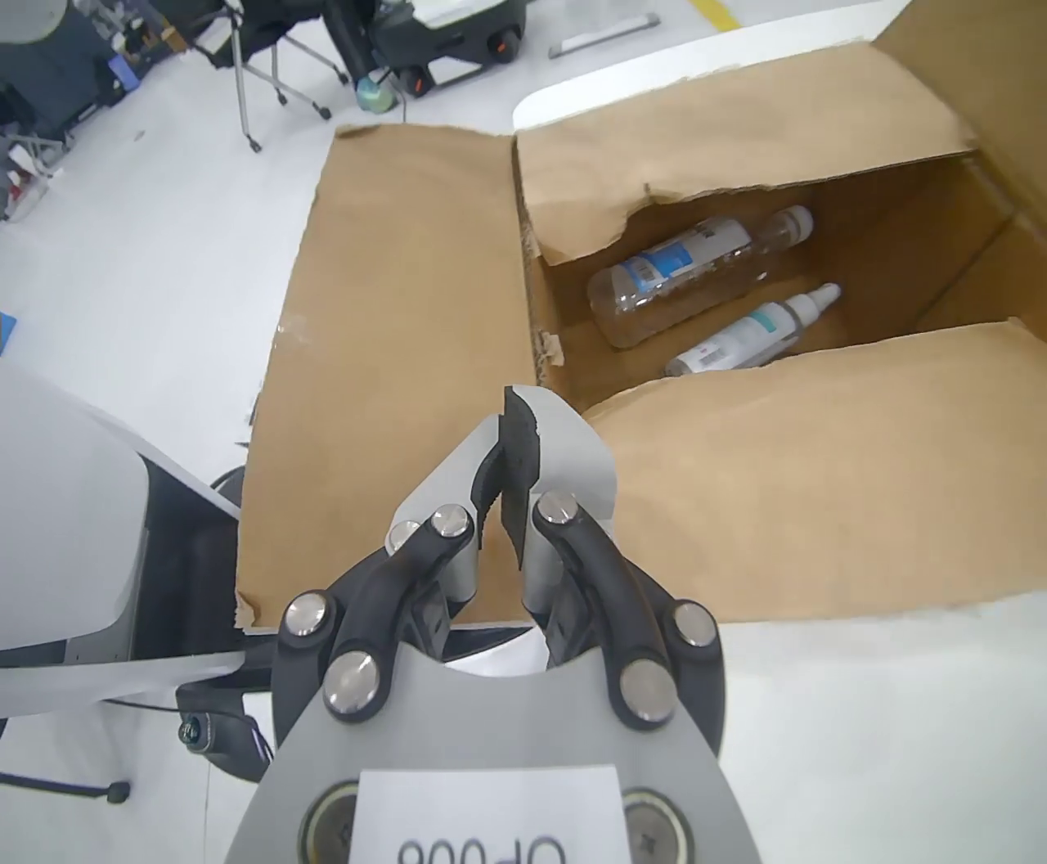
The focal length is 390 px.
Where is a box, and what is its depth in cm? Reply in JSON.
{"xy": [448, 253], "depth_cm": 20.6}
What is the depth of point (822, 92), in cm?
19.8
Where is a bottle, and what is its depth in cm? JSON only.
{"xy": [714, 262], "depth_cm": 28.5}
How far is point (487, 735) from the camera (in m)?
0.052
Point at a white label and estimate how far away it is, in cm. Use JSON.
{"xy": [543, 814], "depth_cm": 4.5}
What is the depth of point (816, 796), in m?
0.203
